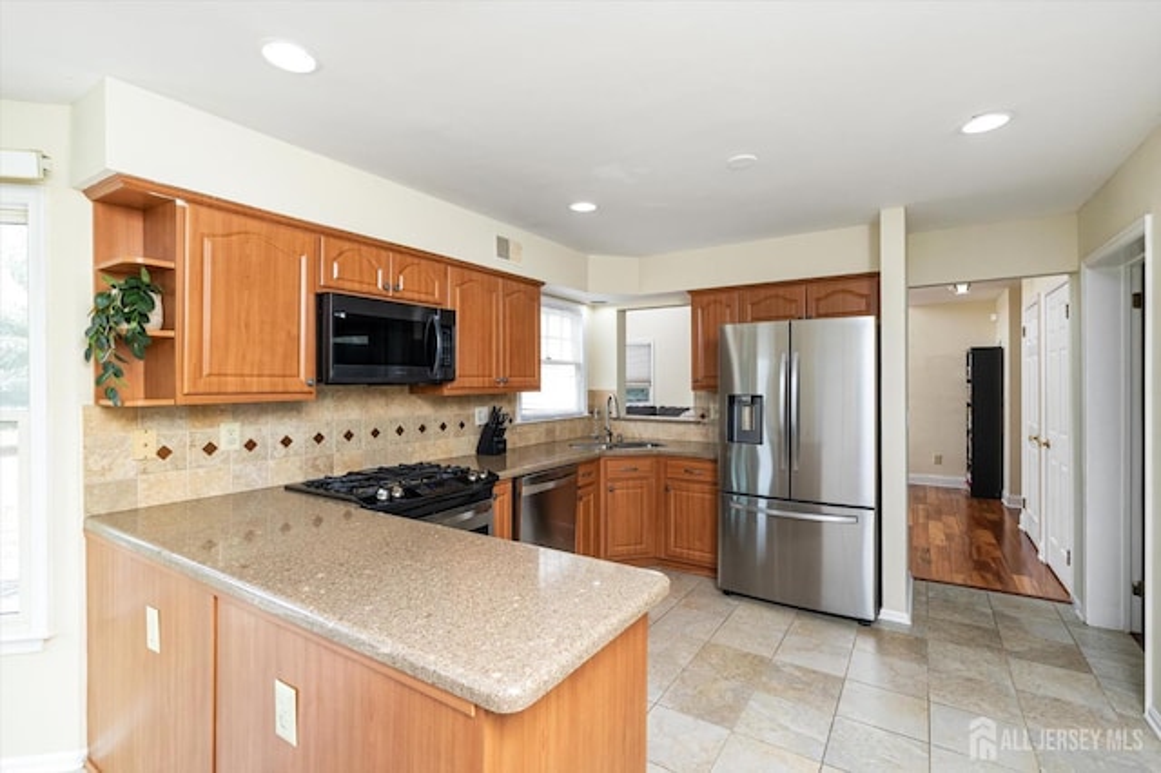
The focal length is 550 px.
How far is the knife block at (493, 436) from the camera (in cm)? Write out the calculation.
Opposite edges: (487, 421), (487, 456)
Real span ≈ 23.2 cm
Apparent span = 456 - 421 = 35 px
Distance from the camera = focal length * real span / apparent span = 550 * 23.2 / 35 = 364.6 cm
